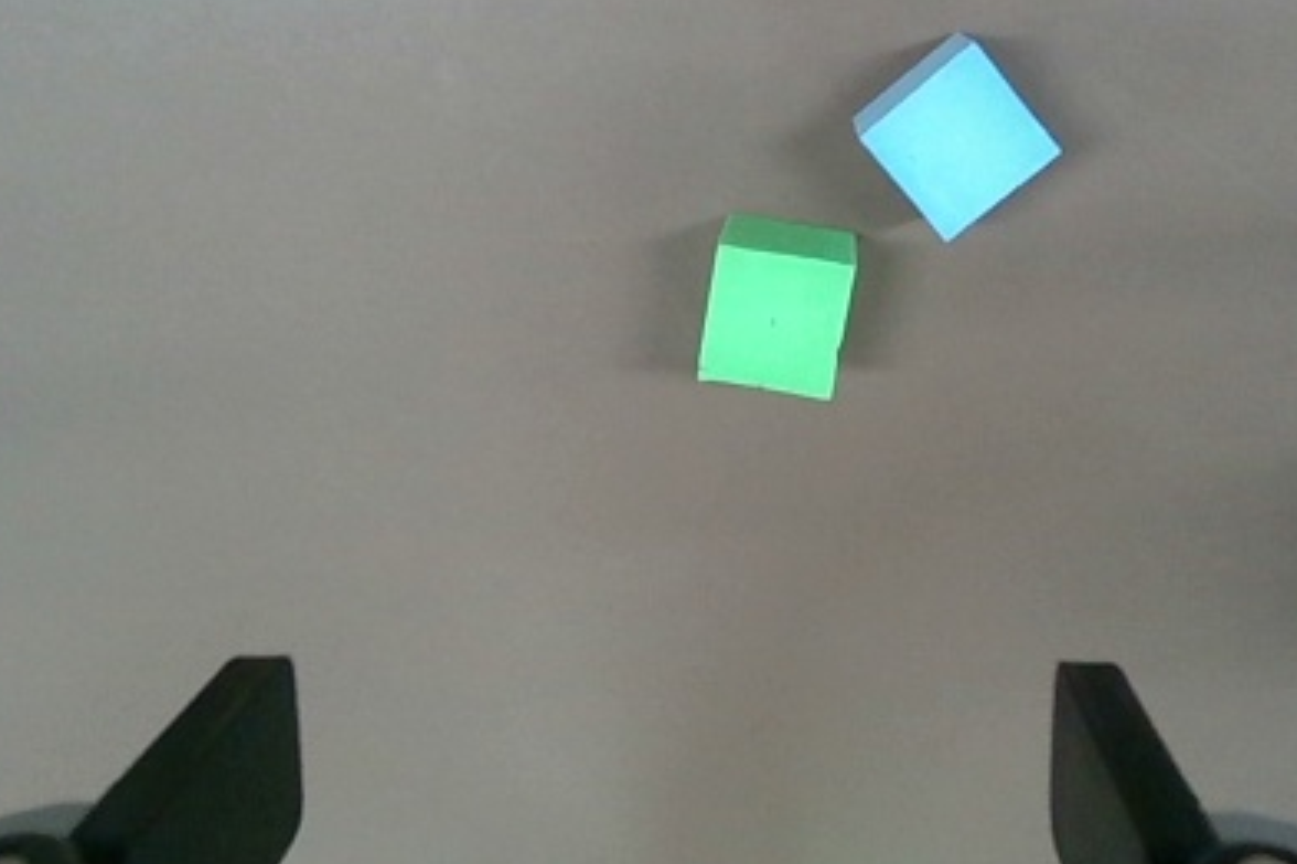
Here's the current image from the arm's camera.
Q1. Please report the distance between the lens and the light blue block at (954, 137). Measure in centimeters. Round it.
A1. around 53 cm

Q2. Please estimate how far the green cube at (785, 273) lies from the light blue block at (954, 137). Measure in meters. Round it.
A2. around 0.09 m

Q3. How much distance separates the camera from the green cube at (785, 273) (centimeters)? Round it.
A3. around 55 cm

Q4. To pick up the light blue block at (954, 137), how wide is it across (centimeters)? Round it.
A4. around 6 cm

